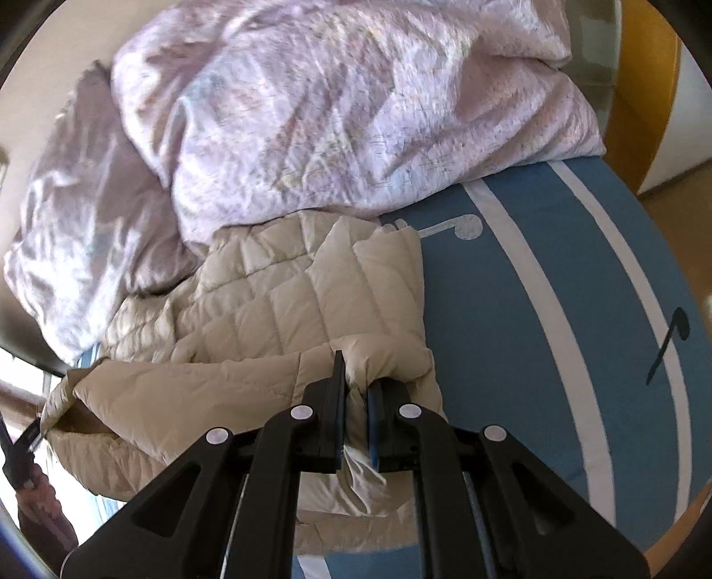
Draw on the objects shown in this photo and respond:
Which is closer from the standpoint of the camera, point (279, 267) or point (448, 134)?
point (448, 134)

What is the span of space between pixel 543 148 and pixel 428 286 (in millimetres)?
219

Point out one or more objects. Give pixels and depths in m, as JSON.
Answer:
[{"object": "blue bed sheet", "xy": [525, 339], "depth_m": 0.193}, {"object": "crumpled lilac duvet", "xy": [338, 116], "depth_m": 0.202}]

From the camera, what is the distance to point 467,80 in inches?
6.61

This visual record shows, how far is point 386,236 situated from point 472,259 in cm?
8.5

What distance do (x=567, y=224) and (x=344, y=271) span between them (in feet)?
0.778

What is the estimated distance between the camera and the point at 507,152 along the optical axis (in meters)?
0.231

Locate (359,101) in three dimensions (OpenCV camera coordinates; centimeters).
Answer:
(0.4, -15.8, 19.2)

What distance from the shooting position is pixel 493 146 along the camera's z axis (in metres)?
0.221

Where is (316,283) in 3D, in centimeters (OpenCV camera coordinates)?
(-3.2, -0.5, 23.0)

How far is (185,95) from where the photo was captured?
0.172 m

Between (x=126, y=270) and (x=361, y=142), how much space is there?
1.204 ft

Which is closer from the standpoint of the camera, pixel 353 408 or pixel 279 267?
pixel 353 408

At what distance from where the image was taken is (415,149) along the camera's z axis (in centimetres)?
22.7

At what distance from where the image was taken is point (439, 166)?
0.786 feet

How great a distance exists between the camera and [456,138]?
0.220 metres

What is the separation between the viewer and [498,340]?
0.200m

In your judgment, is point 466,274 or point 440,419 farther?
point 466,274
